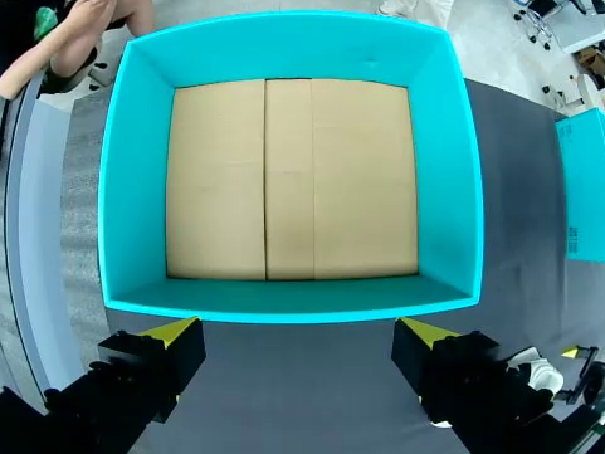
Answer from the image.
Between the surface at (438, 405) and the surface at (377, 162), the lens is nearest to the surface at (438, 405).
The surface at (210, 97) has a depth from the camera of 338 millimetres.
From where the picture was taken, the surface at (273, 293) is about 279 millimetres away.
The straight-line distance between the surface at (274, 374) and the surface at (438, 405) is 342 millimetres.
